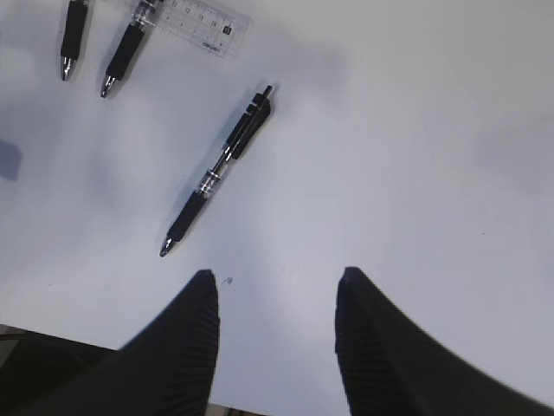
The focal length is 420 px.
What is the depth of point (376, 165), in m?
0.317
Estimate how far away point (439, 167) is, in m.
0.318
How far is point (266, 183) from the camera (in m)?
0.317
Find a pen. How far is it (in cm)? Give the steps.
Position in the image: (258, 110)
Opposite edges: (162, 256), (269, 95)
Apparent size = √((269 − 162)² + (256 − 95)²) = 193 px
Real size ≈ 14.1 cm
Depth = focal length × real size ÷ apparent size = 420 × 14.1 ÷ 193 = 30.7 cm
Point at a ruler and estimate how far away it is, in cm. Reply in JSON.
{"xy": [212, 26], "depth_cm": 29.9}
